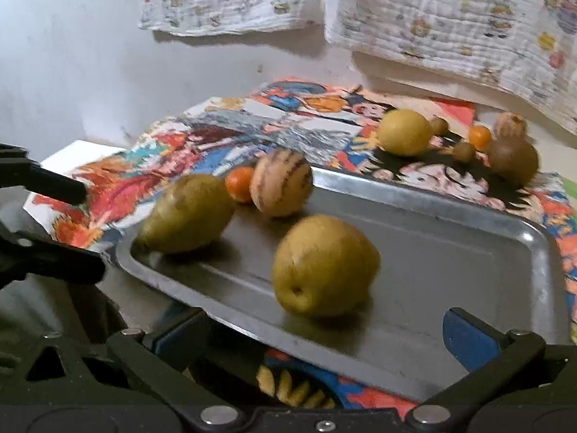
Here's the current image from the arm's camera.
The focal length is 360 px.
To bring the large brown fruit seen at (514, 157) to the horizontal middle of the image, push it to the left.
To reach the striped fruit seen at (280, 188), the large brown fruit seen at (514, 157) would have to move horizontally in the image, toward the left.
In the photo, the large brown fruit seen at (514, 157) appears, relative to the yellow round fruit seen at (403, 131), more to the right.
